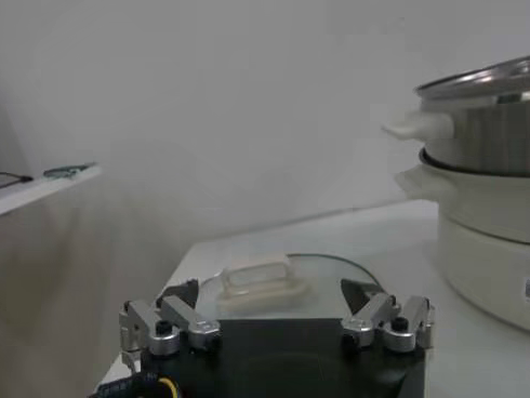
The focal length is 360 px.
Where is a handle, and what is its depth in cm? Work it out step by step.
Location: (423, 125)
Edge pixels: (382, 126), (453, 126)
Size in pixels = 453 - 382 = 71 px
Actual size: about 6.7 cm
Distance = focal length * actual size / size in pixels = 360 * 6.7 / 71 = 34.0 cm
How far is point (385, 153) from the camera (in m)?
0.67
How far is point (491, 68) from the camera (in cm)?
43.2
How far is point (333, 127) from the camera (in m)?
0.67
